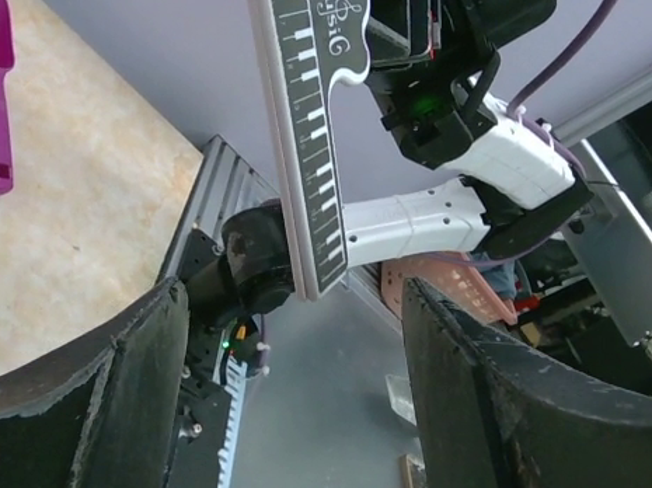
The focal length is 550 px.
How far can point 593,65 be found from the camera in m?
0.726

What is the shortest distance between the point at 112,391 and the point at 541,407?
0.063 meters

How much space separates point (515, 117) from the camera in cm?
43.9

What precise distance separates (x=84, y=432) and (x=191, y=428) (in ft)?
1.443

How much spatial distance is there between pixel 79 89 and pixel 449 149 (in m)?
0.439

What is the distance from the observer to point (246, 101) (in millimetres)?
765

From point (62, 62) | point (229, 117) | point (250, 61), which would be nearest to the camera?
point (62, 62)

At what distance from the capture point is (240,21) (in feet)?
2.274

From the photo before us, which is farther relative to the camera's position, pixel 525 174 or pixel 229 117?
pixel 229 117

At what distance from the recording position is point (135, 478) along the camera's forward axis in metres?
0.099

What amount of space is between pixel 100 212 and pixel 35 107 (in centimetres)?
12.4

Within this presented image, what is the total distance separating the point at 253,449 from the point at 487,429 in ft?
1.645

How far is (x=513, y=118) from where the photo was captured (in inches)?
17.21

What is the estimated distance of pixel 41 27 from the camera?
1.919ft

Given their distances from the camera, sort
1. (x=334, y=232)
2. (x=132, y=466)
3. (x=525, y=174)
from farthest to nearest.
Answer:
(x=525, y=174) → (x=334, y=232) → (x=132, y=466)

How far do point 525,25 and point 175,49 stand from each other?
52.8 centimetres

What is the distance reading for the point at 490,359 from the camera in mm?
91

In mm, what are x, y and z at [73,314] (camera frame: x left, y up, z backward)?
(211, -59, -446)

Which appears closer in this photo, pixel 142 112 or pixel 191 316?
pixel 191 316

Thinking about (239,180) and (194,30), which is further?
(239,180)

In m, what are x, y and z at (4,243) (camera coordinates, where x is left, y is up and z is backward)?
(0.258, 0.000, -0.423)

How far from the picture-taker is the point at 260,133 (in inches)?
31.36

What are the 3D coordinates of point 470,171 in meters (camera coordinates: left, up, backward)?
(-0.114, 0.058, -0.440)
